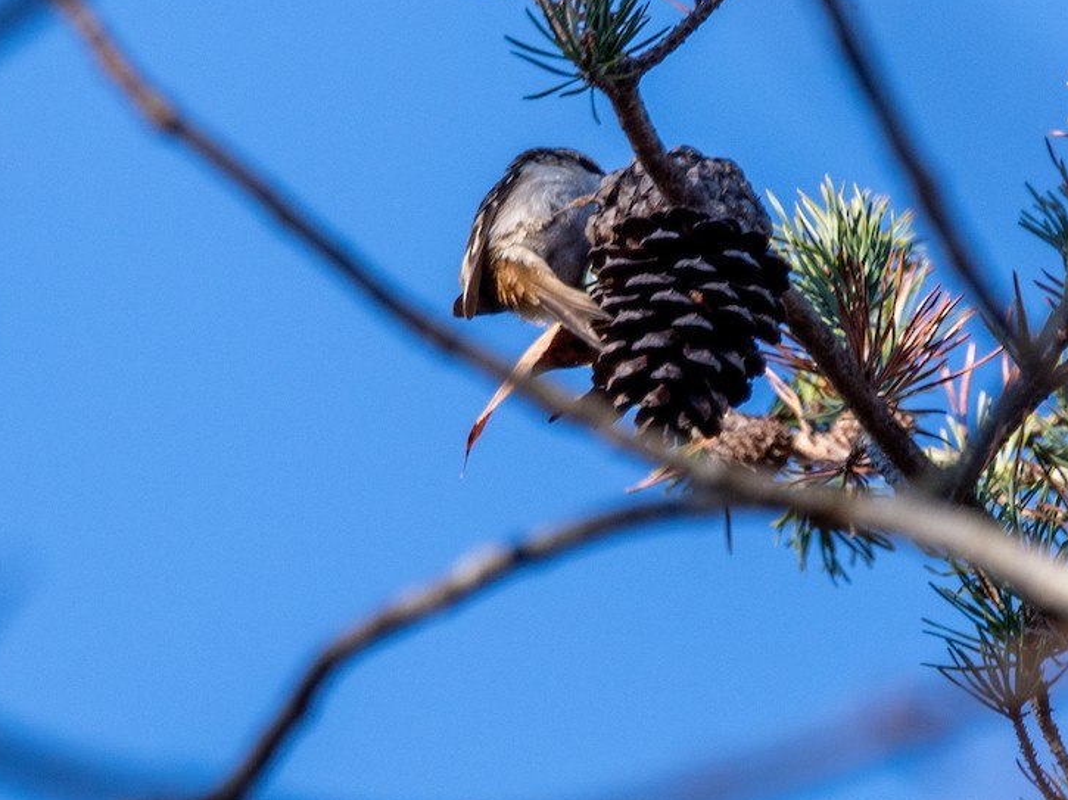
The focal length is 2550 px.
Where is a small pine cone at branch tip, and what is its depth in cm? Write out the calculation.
Location: (682, 295)
Edges: (682, 148), (682, 436)
Span in pixels = 436 − 148 = 288 px
Actual span ≈ 6.3 cm
Distance from the camera = focal length × actual span / span in pixels = 2550 × 6.3 / 288 = 55.8 cm
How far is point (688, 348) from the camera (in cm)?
54.9
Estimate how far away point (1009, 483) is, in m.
0.555
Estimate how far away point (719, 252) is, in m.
0.556
